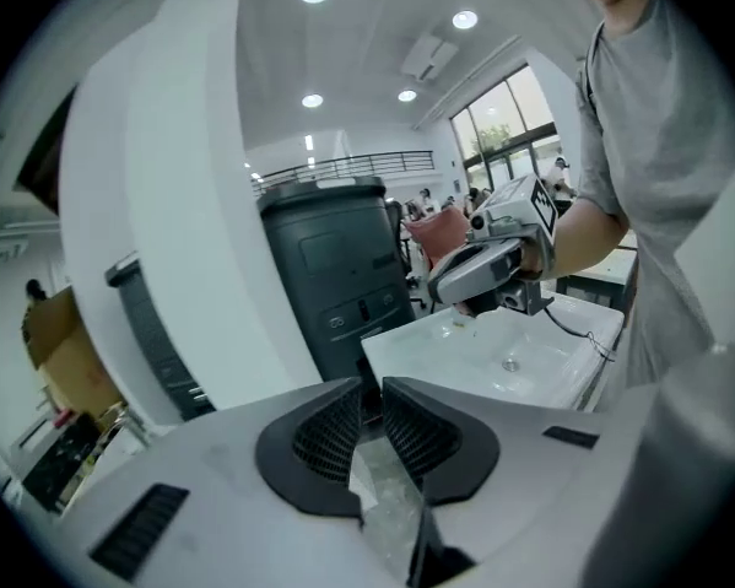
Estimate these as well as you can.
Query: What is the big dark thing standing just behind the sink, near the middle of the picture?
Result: It looks like a large dark grey plastic bin.
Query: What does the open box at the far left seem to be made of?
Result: It seems to be made of brown cardboard.
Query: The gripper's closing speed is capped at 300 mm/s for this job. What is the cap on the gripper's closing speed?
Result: The closing speed is capped at 300 mm/s.
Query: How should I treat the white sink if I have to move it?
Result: Lift it with a firm grip on both sides and set it down gently, since it could chip or crack.
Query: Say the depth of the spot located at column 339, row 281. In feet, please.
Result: about 2.1 ft
